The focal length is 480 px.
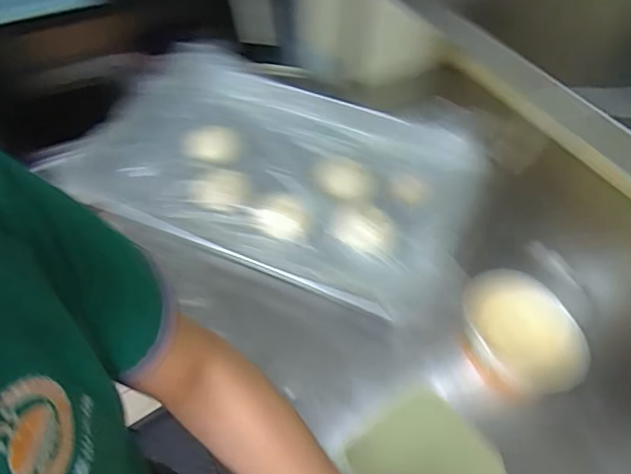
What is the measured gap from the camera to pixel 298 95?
0.95 meters

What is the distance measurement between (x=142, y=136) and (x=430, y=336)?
0.61 meters

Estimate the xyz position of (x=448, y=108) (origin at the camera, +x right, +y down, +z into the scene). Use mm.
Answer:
(229, -220, 828)

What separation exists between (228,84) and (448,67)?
1.511ft

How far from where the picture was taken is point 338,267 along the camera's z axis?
692 mm

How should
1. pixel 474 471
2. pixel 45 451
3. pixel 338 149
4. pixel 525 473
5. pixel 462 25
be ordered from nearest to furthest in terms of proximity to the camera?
pixel 45 451, pixel 474 471, pixel 462 25, pixel 525 473, pixel 338 149

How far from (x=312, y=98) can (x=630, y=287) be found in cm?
77.4

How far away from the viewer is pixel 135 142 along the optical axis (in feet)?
2.83

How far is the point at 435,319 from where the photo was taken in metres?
0.62

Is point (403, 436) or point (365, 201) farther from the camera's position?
point (365, 201)

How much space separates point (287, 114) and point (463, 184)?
0.38m

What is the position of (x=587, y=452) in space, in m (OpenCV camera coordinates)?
(0.388, 0.307, 0.690)

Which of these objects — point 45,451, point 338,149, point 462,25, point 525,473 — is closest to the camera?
point 45,451

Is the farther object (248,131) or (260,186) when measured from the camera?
(248,131)

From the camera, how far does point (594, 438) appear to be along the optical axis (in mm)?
693

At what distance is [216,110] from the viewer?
0.94 m

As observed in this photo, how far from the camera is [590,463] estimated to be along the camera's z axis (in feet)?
2.24

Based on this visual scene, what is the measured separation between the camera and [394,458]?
56.5 centimetres

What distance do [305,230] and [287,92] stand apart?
33.8cm

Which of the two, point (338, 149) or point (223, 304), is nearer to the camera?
point (223, 304)

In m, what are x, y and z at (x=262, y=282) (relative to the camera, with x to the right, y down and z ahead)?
(-0.081, 0.069, 0.730)

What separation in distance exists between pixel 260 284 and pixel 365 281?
6.43 inches

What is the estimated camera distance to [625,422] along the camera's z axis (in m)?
0.69
